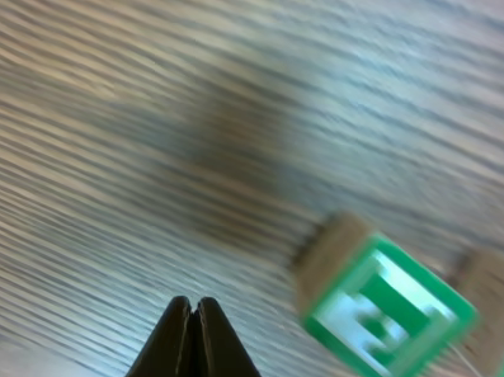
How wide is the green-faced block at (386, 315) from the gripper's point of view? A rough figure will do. 3 centimeters
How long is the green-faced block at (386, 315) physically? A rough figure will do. 4 centimeters
